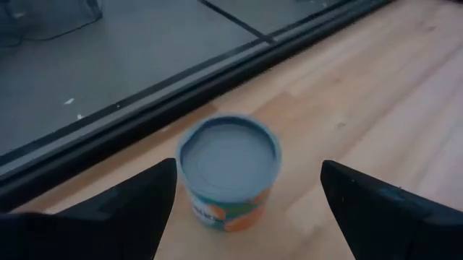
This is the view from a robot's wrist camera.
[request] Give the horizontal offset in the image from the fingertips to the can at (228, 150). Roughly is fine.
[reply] Left by 13 millimeters.
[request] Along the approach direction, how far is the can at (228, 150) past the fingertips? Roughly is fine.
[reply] 40 millimeters.
